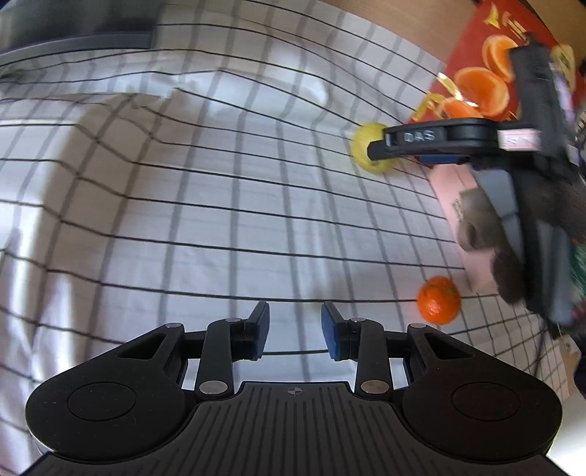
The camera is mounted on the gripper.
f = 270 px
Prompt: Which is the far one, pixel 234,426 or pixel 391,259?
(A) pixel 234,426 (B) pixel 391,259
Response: (B) pixel 391,259

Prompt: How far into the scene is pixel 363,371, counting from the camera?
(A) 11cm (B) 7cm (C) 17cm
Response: (B) 7cm

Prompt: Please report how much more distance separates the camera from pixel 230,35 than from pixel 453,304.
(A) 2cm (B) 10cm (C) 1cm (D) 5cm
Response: (D) 5cm

